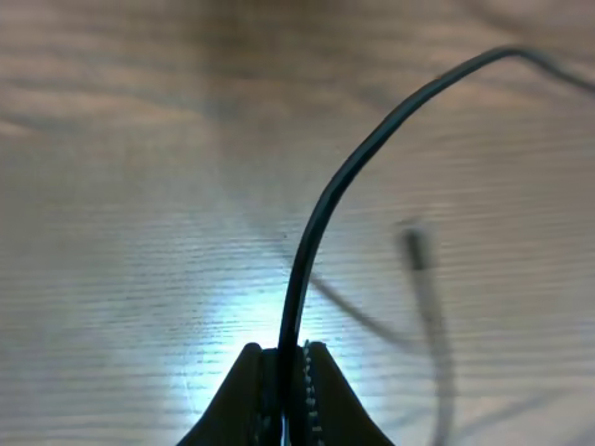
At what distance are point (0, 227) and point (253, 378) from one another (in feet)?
0.65

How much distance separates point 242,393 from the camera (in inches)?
2.70

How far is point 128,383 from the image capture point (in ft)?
0.74

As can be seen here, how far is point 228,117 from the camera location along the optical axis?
0.21m

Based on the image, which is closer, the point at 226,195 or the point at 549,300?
the point at 226,195

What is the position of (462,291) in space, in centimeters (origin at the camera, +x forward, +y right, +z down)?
(24.0, 9.7, 4.1)

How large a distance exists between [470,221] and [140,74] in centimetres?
19.5

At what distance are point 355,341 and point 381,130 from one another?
121 millimetres

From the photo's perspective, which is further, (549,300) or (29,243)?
(549,300)

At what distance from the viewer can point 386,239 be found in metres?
0.23

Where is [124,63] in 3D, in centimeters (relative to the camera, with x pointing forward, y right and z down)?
(19.8, -8.6, -8.0)

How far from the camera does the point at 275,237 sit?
8.71 inches

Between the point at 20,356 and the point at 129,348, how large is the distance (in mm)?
59

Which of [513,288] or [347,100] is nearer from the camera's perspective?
[347,100]

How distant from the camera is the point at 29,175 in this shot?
20.1 cm

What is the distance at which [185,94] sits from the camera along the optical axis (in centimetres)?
20.3

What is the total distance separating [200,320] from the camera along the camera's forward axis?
224 mm
